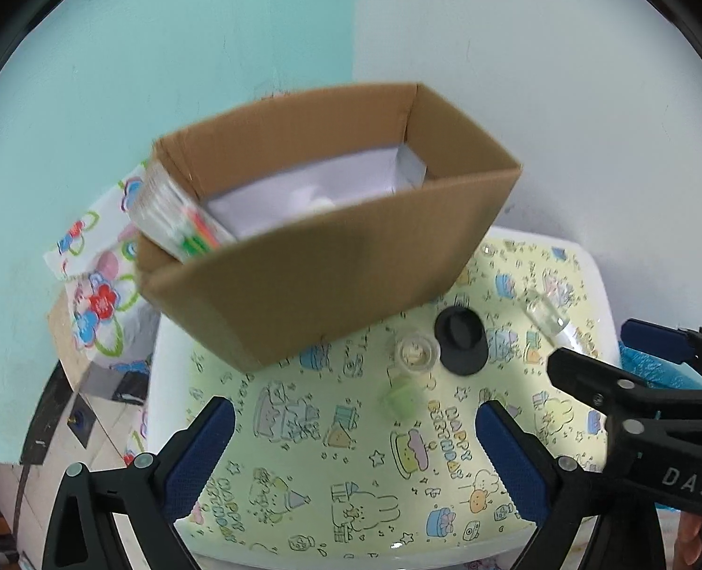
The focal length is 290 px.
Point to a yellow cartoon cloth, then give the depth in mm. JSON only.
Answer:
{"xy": [374, 453], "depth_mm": 219}

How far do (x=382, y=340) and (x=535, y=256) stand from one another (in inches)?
9.24

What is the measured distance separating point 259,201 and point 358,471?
0.267m

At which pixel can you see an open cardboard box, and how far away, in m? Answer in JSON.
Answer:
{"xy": [323, 279], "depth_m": 0.167}

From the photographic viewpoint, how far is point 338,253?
153 mm

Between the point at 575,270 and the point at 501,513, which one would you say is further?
the point at 575,270

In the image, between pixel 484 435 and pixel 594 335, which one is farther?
pixel 594 335

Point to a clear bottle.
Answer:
(551, 316)

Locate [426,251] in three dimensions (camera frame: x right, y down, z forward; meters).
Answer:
(0.051, -0.023, 0.191)

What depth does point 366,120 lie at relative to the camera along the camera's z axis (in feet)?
0.770

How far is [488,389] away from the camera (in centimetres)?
24.6

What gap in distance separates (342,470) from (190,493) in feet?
0.607

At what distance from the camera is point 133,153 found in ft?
1.138

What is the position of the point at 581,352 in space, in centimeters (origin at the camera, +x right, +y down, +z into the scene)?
(28.4, 7.7, 26.4)

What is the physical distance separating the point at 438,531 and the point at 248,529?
0.580 ft

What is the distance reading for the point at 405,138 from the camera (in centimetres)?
26.8

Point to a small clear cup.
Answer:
(417, 353)

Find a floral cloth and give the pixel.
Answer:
[97,288]

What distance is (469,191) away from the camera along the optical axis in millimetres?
148

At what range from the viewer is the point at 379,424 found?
9.07 inches

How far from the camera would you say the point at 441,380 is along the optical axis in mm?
249

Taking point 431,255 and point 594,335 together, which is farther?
point 594,335
